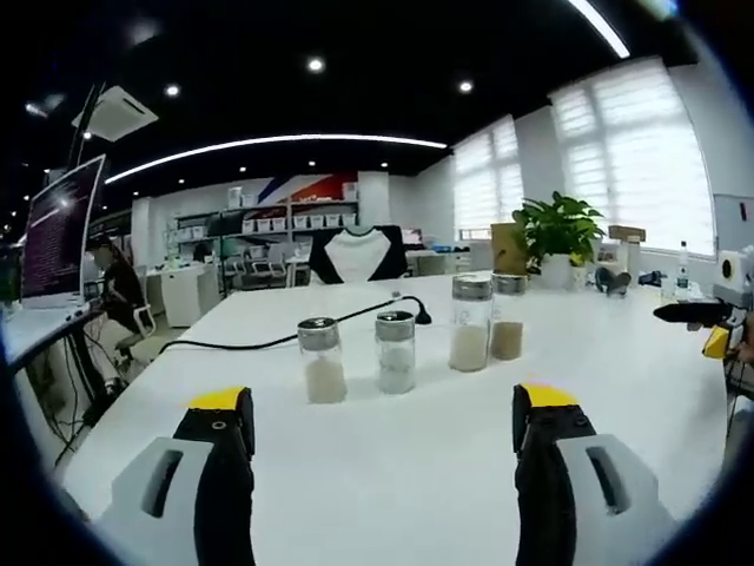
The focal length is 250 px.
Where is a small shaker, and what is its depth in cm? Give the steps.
Position in the image: (394, 327)
Edges: (377, 352), (414, 352)
Span in the image = 414 − 377 = 37 px
Actual span ≈ 4.0 cm
Depth = focal length × actual span / span in the image = 250 × 4.0 / 37 = 27.0 cm
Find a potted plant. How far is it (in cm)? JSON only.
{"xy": [561, 230], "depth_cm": 70.8}
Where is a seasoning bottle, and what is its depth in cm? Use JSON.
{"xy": [318, 335], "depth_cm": 23.3}
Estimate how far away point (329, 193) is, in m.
4.885
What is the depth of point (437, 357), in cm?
35.2
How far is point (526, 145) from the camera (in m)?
2.375
